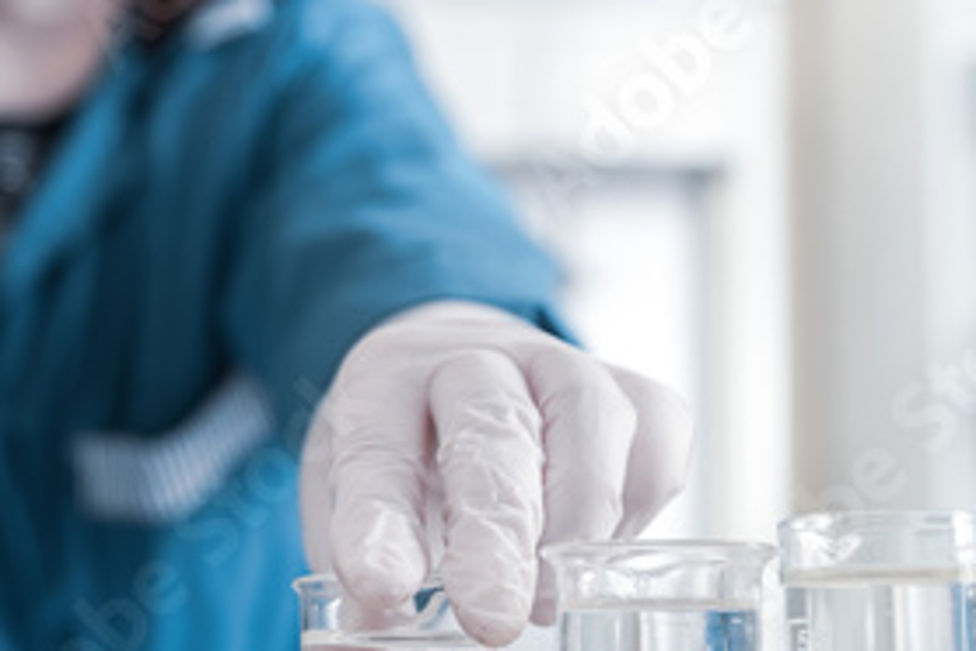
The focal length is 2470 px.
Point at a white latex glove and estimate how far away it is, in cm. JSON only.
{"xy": [481, 463], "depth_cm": 60.7}
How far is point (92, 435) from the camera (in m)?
1.096
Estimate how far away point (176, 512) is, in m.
1.109
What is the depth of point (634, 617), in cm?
56.0
